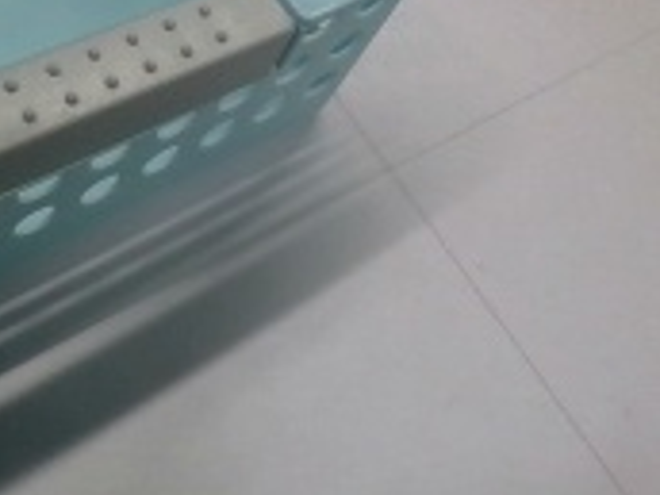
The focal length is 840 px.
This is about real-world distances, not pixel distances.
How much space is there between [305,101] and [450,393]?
78mm

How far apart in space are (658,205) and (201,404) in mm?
148

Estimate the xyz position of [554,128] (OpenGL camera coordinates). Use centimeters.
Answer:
(6.4, 3.4, -24.8)

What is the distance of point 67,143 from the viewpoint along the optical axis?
106mm

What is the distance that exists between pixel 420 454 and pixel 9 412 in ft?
0.297

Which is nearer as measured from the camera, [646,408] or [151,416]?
[151,416]

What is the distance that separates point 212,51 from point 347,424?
10.1 centimetres

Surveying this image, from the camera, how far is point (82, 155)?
0.369ft

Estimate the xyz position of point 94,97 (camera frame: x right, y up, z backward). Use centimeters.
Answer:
(-3.0, 1.9, -10.4)

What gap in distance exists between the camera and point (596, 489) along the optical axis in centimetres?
20.2

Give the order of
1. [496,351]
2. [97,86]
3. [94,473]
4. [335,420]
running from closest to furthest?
[97,86], [94,473], [335,420], [496,351]

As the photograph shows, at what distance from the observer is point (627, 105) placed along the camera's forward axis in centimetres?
26.3

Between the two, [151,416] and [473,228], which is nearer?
[151,416]

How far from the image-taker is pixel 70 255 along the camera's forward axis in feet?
0.597

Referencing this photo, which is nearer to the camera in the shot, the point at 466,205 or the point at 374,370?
the point at 374,370

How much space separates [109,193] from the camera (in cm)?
17.2

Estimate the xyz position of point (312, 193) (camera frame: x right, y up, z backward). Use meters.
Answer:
(-0.005, 0.013, -0.211)

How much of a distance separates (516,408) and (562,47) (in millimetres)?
119

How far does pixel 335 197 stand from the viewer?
0.697 feet

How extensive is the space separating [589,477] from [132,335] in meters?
0.113

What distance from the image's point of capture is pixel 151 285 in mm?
185

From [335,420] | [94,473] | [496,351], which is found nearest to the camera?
[94,473]

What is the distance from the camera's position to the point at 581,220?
0.777ft
